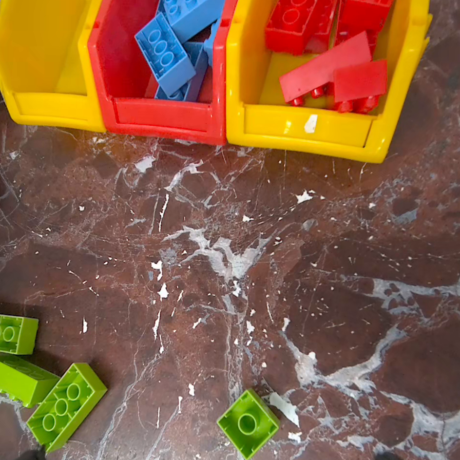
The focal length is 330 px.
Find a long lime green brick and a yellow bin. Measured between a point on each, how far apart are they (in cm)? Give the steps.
Long lime green brick: at (58, 417), depth ≈ 27.9 cm
Yellow bin: at (266, 123), depth ≈ 25.2 cm
Gap across the image ≈ 27.9 cm
Depth gap = 27.9 − 25.2 = 2.7 cm
Straight-line distance = √(gap across the image² + depth gap²) = √(27.9² + 2.7²) = 28.0 cm
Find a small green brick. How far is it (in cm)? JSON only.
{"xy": [6, 334], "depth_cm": 31.0}
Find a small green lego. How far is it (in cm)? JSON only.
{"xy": [250, 425], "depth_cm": 23.6}
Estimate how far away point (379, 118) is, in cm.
22.2
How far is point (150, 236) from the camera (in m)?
0.309
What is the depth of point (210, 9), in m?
0.284
